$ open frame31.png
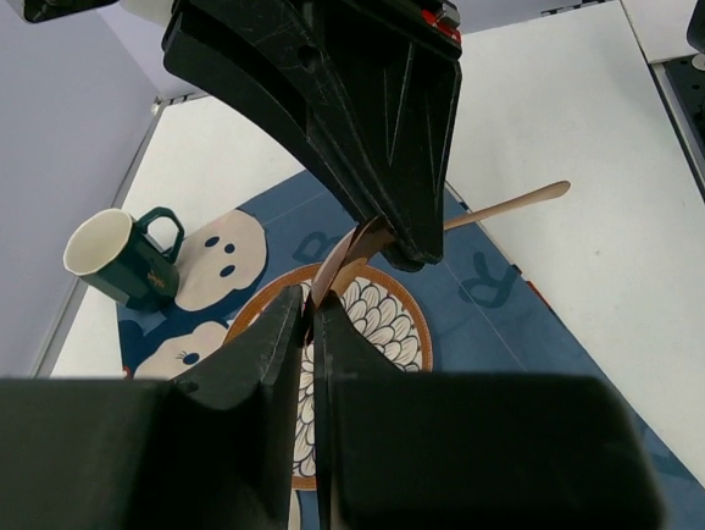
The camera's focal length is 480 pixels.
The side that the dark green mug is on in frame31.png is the left.
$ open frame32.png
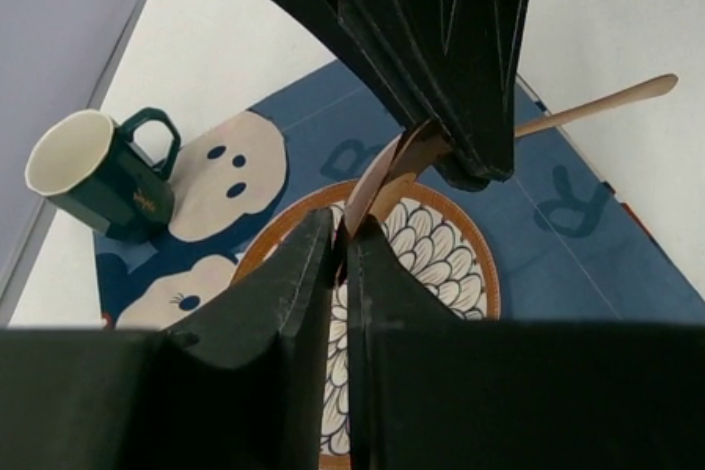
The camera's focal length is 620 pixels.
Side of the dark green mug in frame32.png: left.
